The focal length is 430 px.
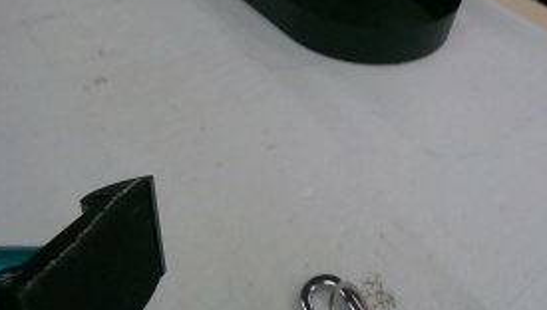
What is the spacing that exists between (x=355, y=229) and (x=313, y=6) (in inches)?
8.84

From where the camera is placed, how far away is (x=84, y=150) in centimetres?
25.8

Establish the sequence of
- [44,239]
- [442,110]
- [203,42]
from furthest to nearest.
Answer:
[203,42] → [442,110] → [44,239]

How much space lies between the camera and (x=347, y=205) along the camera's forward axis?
0.760 ft

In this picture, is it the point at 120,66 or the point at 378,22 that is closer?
the point at 120,66

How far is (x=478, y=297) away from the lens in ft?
0.638

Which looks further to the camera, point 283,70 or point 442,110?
point 283,70

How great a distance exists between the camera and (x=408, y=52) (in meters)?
0.315

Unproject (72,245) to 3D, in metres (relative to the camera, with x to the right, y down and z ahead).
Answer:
(-0.030, 0.014, 0.067)

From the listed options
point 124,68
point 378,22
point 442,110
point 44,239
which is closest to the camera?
point 44,239

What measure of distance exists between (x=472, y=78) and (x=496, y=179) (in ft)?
0.327

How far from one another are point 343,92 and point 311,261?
13.3 centimetres

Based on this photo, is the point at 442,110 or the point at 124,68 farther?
the point at 124,68

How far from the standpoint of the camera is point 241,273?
0.205m

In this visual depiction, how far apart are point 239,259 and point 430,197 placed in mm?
111

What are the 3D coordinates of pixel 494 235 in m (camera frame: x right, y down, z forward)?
(0.117, 0.043, 0.218)

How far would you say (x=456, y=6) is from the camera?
33.5 cm

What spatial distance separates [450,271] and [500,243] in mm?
35

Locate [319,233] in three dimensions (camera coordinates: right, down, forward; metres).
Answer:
(0.024, 0.040, 0.219)

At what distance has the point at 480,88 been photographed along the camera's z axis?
11.93 inches

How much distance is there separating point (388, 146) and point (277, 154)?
6.9cm

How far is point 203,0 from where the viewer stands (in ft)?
1.233

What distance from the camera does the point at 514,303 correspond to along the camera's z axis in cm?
19.2
